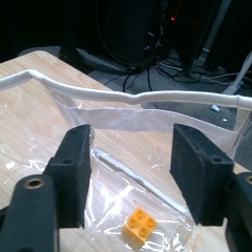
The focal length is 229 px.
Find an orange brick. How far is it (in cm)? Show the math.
Pixel: (140, 223)
Edges: (131, 237), (148, 214)
Span in the image = √((148 - 131)² + (237 - 214)²) = 29 px
Physical span ≈ 3.4 cm
Distance = focal length · physical span / span in the image = 229 · 3.4 / 29 = 26.8 cm
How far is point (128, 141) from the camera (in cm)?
40.0
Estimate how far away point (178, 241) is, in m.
0.290
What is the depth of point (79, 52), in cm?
166.2
